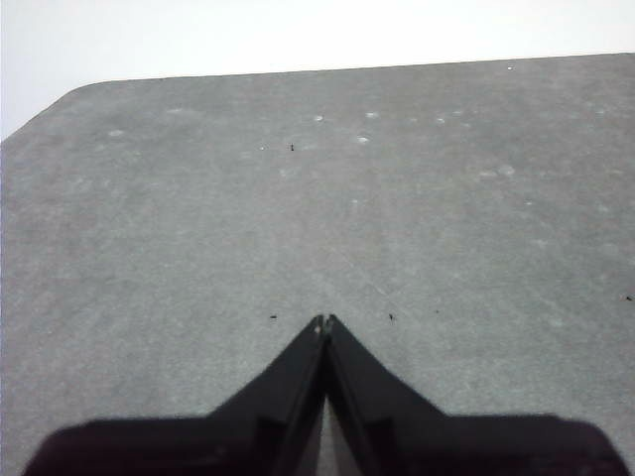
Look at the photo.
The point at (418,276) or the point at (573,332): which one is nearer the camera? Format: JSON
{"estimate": "point at (573,332)"}
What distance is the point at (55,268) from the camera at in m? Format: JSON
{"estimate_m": 0.335}
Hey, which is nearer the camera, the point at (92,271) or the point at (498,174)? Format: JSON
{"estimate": "point at (92,271)"}
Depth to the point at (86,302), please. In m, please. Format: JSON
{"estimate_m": 0.303}
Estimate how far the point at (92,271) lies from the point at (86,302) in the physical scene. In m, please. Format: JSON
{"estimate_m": 0.035}
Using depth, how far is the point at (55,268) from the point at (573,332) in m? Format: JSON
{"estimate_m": 0.353}
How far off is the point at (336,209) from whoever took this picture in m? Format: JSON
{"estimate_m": 0.380}
